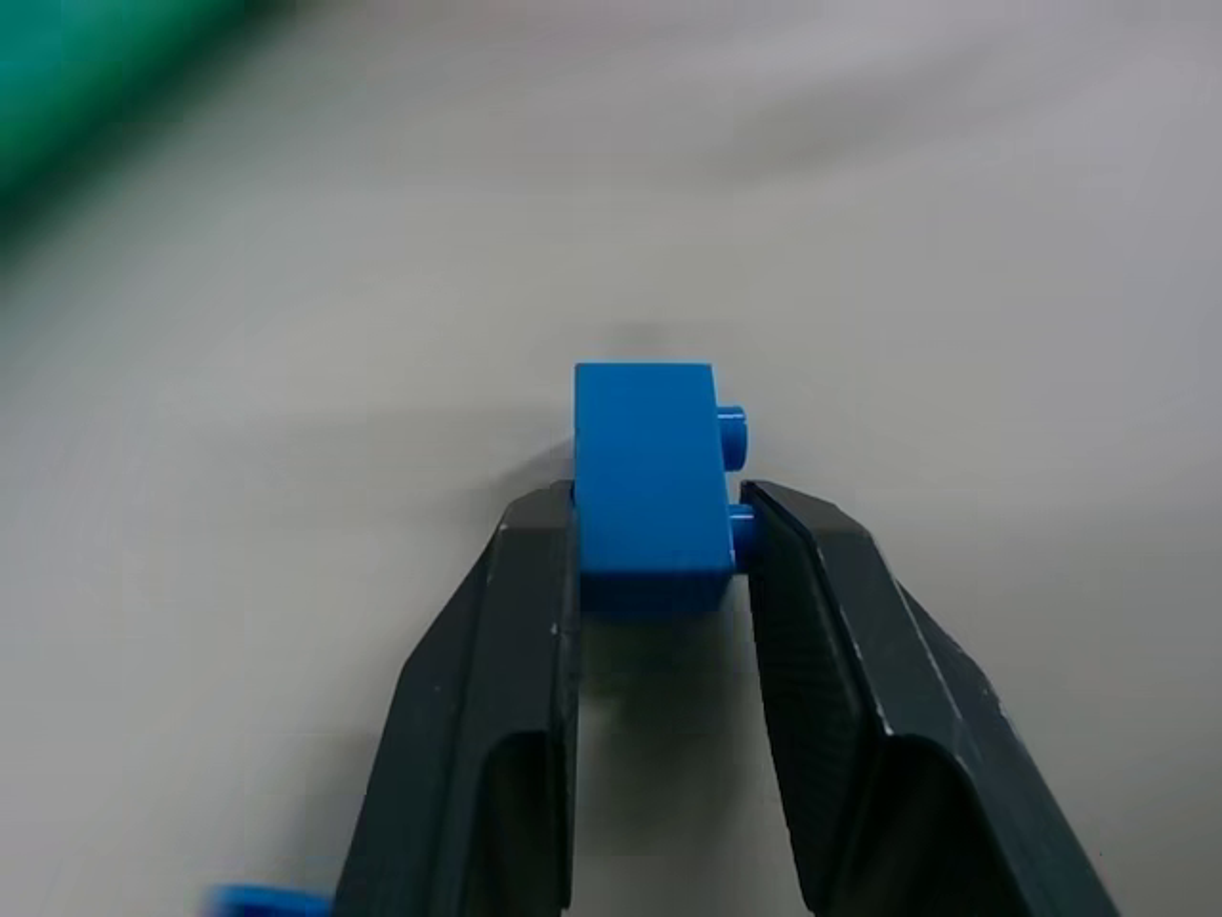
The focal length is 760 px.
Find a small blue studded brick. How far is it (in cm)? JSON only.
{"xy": [650, 490], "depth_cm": 9.1}
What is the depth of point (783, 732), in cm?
7.6
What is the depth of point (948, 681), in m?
0.061
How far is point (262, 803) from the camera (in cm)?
9.3
